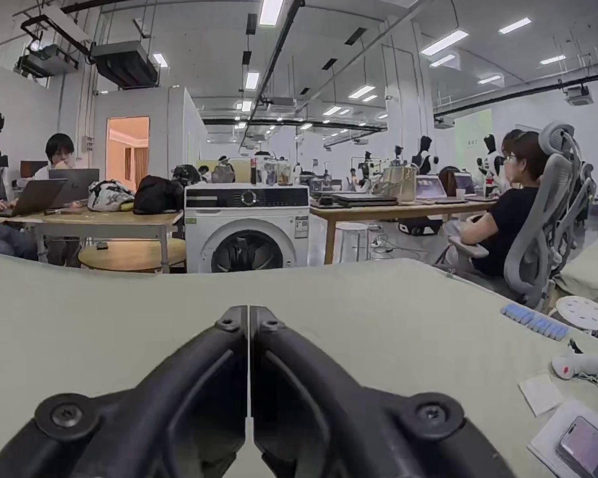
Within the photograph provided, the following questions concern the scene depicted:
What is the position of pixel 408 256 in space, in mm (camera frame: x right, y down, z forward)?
(1309, 241, 2989)

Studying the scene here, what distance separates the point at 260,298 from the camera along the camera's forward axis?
2.331ft

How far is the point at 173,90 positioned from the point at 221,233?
567.7 centimetres

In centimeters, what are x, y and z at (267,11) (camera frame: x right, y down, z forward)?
(-30.2, -330.8, 282.9)

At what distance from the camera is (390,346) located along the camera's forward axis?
49.3 cm

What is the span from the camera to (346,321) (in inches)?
23.55

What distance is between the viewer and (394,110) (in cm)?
589.0

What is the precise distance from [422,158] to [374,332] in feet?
13.053

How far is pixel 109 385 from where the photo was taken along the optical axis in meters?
0.300

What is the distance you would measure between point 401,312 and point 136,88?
6681 millimetres

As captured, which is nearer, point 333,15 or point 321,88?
point 333,15

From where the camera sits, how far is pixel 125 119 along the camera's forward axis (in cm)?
477.2

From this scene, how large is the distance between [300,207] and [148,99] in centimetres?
575.8

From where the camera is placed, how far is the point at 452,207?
4.751 ft

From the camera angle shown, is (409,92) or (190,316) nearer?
(190,316)

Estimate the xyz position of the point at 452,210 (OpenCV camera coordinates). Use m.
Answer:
(0.967, -0.138, 1.471)

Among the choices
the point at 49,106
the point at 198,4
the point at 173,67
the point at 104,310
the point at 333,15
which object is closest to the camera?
the point at 104,310

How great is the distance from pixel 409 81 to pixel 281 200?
6390 mm

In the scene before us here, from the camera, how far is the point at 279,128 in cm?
751.1

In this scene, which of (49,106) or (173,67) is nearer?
(49,106)

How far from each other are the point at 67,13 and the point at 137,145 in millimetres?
3652

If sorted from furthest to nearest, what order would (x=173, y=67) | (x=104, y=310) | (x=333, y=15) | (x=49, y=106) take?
(x=173, y=67)
(x=333, y=15)
(x=49, y=106)
(x=104, y=310)

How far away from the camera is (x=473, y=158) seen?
152.00 inches
